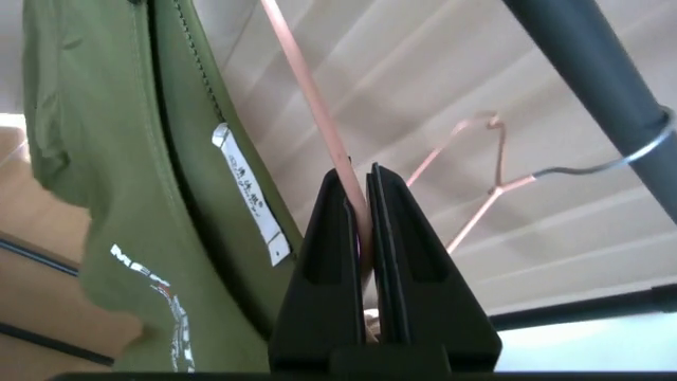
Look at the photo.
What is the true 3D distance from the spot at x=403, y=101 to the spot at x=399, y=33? Approximately 13.1 cm.
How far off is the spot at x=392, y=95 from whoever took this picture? Approximately 60.8 cm.
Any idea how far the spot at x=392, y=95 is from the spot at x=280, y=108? Approximately 23.0 cm.
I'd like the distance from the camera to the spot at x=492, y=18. Approximately 46.4 cm.
